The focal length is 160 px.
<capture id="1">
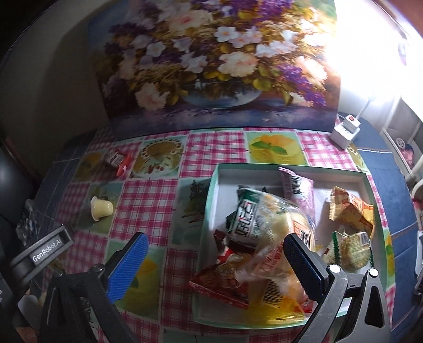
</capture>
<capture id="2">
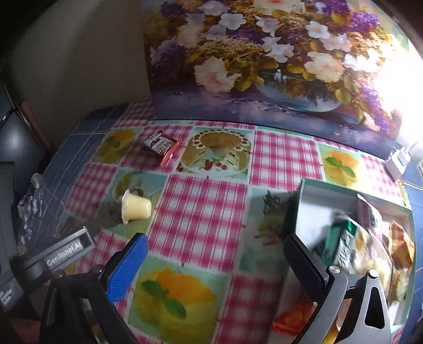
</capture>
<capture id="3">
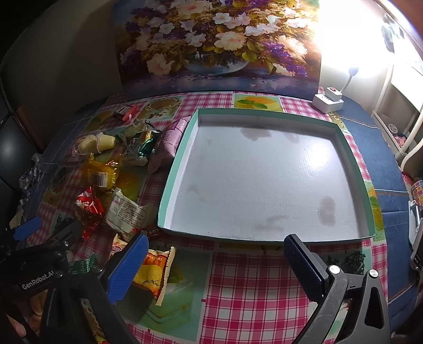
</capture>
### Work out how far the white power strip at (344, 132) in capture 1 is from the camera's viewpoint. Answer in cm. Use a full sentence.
The white power strip at (344, 132) in capture 1 is at a depth of 26.8 cm.

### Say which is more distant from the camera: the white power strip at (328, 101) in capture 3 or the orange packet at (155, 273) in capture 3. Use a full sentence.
For the white power strip at (328, 101) in capture 3 versus the orange packet at (155, 273) in capture 3, the deeper object is the white power strip.

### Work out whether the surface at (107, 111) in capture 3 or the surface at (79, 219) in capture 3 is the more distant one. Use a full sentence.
Of the surface at (107, 111) in capture 3 and the surface at (79, 219) in capture 3, the camera is farther from the surface at (107, 111) in capture 3.

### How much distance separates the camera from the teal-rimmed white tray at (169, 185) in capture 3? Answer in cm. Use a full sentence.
The range from the camera to the teal-rimmed white tray at (169, 185) in capture 3 is 20.6 cm.

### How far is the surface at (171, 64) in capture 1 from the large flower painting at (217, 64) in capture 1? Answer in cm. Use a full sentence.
distance from the surface at (171, 64) in capture 1 to the large flower painting at (217, 64) in capture 1 is roughly 9.4 cm

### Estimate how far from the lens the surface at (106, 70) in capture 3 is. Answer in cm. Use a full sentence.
From where the picture was taken, the surface at (106, 70) in capture 3 is about 41.9 cm away.

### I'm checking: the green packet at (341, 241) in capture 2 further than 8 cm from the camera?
yes

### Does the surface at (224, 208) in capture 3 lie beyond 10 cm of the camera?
yes

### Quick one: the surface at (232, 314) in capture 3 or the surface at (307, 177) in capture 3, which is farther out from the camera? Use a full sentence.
Of the pair the surface at (307, 177) in capture 3 and the surface at (232, 314) in capture 3, the one farther out is the surface at (307, 177) in capture 3.

